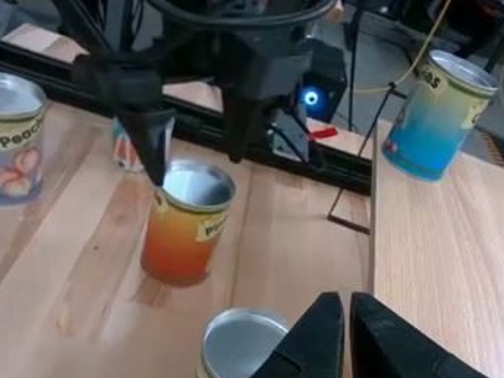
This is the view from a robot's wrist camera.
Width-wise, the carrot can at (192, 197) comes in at 2 in.
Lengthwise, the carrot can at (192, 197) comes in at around 4 in.
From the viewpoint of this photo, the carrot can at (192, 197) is 15 in away.
